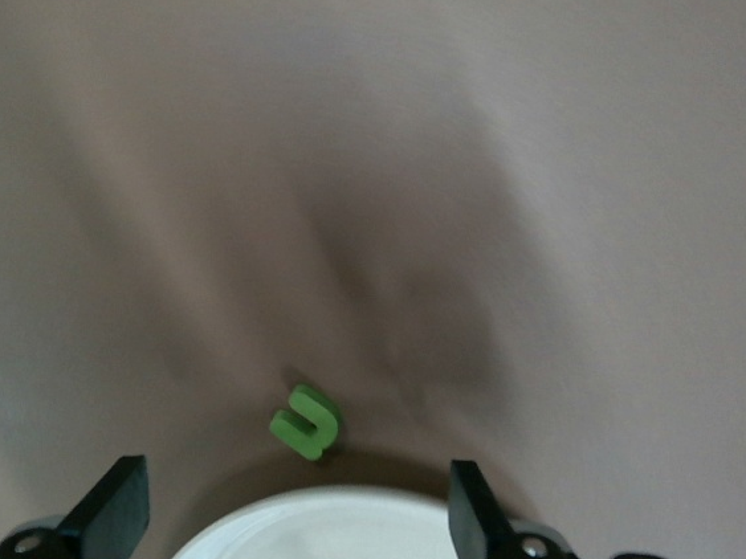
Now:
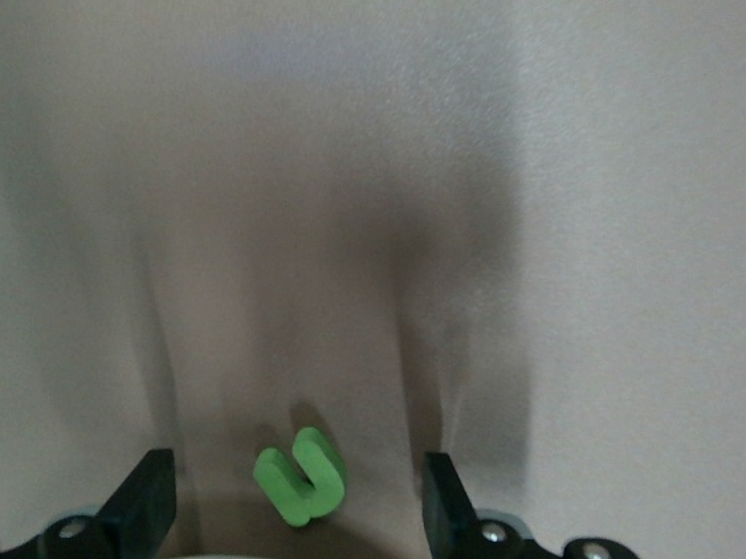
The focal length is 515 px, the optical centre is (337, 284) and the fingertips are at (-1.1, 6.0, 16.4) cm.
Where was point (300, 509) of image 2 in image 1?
[312, 446]
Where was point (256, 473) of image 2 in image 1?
[271, 428]
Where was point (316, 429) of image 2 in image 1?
[305, 385]
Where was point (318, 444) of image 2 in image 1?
[308, 395]
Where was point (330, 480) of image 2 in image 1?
[325, 418]
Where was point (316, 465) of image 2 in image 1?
[311, 410]
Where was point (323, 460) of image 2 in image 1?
[316, 405]
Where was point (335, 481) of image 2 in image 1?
[329, 417]
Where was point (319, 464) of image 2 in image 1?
[314, 408]
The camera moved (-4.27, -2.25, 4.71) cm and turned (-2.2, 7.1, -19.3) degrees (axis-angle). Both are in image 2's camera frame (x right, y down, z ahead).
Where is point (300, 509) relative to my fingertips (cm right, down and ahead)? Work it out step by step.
Match in image 1: (312, 446)
Lens distortion: small
With the camera's turn undone = (312, 446) rotated by (2.2, -7.1, 19.3) degrees = (199, 400)
Disparity in y = 400 - 509 = -109 px
Pixels from centre = 400 - 284 = 116 px
Depth = (focal length * move down - pixels from centre * move ahead) / disparity = (515 * (-2.25) - 116 * 4.71) / (-109) = (-1158.75 - 546.36) / (-109) = -1705.11 / (-109) = 15.6 cm
Right of the camera = (x - centre x) * depth / focal length = (300 - 337) * 15.6 / 515 = -1.1 cm
Down from the camera = (y - centre y) * depth / focal length = (509 - 284) * 15.6 / 515 = 6.8 cm
Offset = (right, down, depth) - fingertips = (-1.1, 6.8, 15.6) - (-1.1, 6.0, 16.4) = (0.0, 0.8, -0.8) cm
Between the fingers? yes
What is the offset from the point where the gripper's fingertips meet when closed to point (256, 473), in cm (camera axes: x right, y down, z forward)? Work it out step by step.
Match in image 1: (271, 428)
Lens distortion: small
With the camera's turn undone = (271, 428) rotated by (2.2, -7.1, 19.3) degrees = (165, 370)
Disparity in y = 370 - 473 = -103 px
Pixels from centre = 370 - 284 = 86 px
Depth = (focal length * move down - pixels from centre * move ahead) / disparity = (515 * (-2.25) - 86 * 4.71) / (-103) = (-1158.75 - 405.06) / (-103) = -1563.81 / (-103) = 15.2 cm
Right of the camera = (x - centre x) * depth / focal length = (256 - 337) * 15.2 / 515 = -2.4 cm
Down from the camera = (y - centre y) * depth / focal length = (473 - 284) * 15.2 / 515 = 5.6 cm
Offset = (right, down, depth) - fingertips = (-2.4, 5.6, 15.2) - (-1.1, 6.0, 16.4) = (-1.3, -0.4, -1.2) cm
Between the fingers? yes
